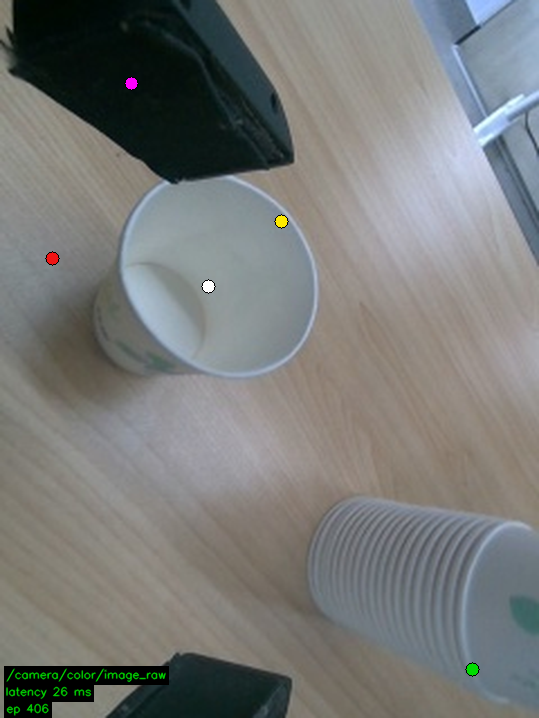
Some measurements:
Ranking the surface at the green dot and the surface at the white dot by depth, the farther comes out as the surface at the white dot.
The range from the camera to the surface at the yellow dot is 18.6 cm.
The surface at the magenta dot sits 6.8 cm from the camera.
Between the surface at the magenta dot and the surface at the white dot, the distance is 17.4 cm.
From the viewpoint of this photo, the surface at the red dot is 21.3 cm away.
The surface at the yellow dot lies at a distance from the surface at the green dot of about 18.8 cm.
